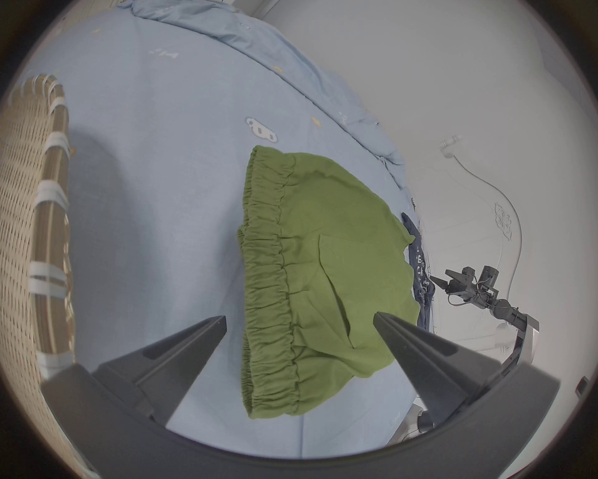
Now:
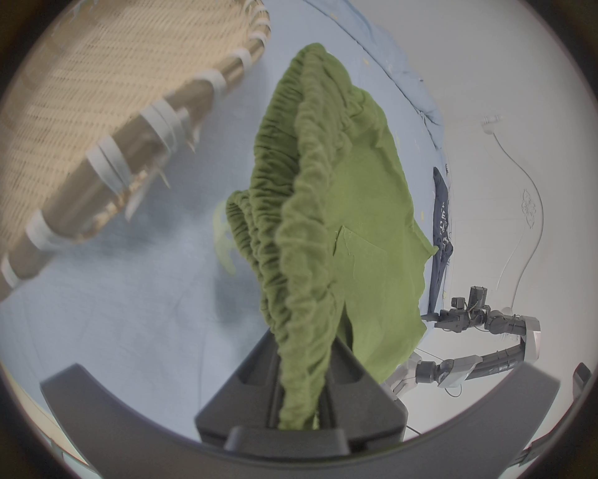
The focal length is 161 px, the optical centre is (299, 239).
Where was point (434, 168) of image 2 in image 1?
[403, 214]
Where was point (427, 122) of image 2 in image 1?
[388, 165]
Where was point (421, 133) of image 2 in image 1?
[385, 181]
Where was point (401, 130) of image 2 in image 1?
hidden
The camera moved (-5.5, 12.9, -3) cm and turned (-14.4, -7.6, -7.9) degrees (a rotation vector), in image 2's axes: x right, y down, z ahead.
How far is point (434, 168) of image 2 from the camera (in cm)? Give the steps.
In image 1: (403, 214)
Lens distortion: too large to triangulate
Depth by eye: about 54.7 cm
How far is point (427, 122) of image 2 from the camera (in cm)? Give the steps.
In image 1: (388, 165)
Lens distortion: too large to triangulate
Depth by eye: about 56.0 cm
